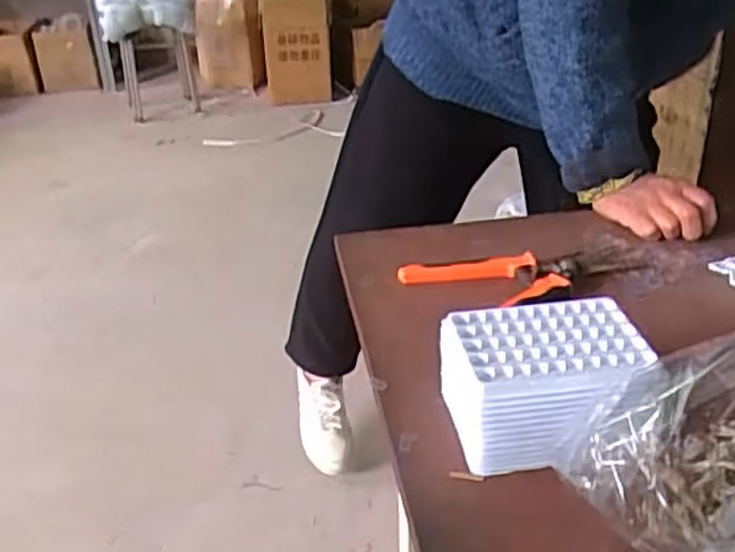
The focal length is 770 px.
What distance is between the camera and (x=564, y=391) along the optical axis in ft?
1.565

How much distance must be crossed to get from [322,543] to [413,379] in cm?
89.0

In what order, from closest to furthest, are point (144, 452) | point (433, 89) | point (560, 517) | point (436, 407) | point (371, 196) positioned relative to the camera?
1. point (560, 517)
2. point (436, 407)
3. point (433, 89)
4. point (371, 196)
5. point (144, 452)

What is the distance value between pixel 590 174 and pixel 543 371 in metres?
0.431

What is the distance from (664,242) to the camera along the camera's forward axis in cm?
77.7

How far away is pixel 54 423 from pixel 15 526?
29.9 cm

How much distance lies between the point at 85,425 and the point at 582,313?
139.4 centimetres

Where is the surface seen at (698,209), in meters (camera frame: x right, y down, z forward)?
(0.340, -0.068, 0.779)

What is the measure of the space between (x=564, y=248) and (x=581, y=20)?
22.7cm

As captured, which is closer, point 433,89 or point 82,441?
point 433,89

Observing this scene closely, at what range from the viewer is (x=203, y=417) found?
65.21 inches

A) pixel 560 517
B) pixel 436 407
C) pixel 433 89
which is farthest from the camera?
pixel 433 89

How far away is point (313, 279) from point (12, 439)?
0.774 meters

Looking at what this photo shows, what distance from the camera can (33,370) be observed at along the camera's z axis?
1856mm

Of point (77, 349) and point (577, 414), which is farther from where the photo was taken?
point (77, 349)

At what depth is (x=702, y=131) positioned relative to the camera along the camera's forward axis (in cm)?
145.8

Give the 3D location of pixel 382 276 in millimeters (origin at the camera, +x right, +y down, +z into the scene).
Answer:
(14, 1, 732)

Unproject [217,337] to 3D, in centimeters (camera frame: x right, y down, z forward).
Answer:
(-36.9, 15.1, 191.8)

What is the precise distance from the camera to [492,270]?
0.716 meters

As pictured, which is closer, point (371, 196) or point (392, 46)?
point (392, 46)

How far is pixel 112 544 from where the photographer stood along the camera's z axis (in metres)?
1.363

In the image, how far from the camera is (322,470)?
1501 millimetres

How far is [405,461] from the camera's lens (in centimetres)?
52.2
